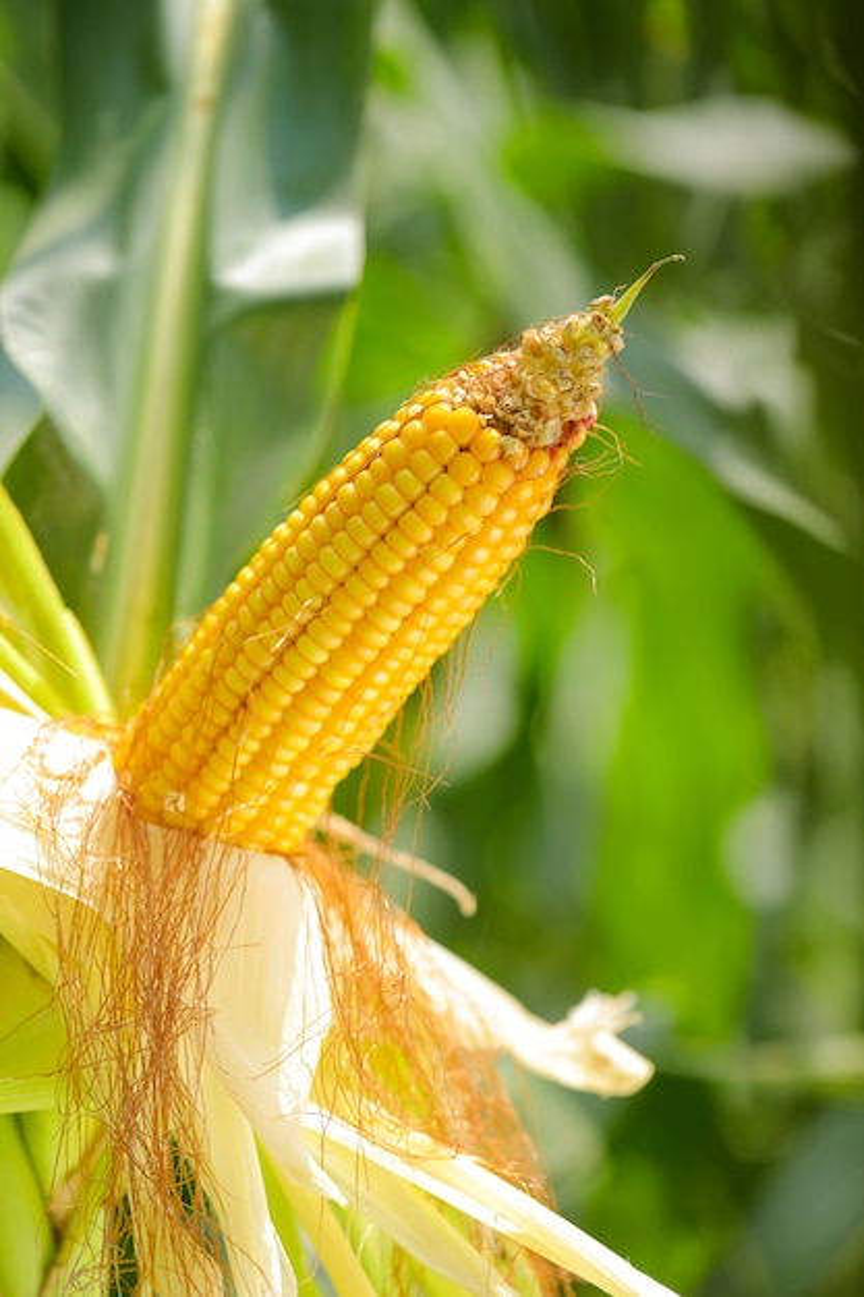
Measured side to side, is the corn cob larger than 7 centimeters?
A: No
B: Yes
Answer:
A
